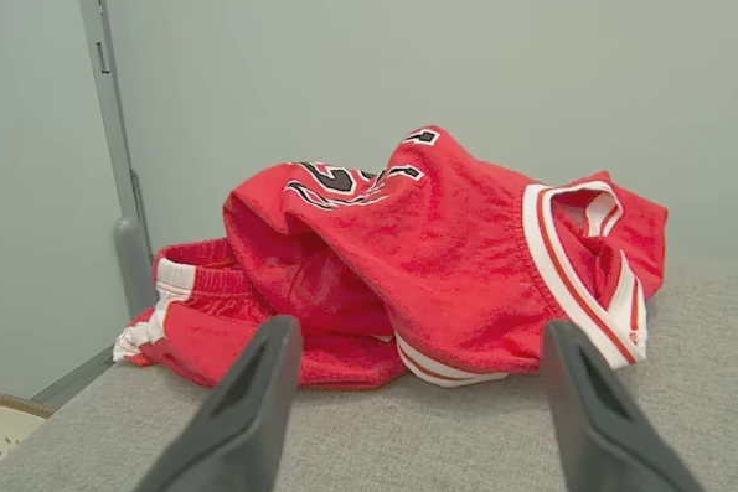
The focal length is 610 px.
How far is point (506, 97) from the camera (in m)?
0.78
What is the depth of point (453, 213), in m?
0.32
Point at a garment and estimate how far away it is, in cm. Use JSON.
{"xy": [431, 253], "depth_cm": 31.3}
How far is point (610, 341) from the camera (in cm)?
30.4
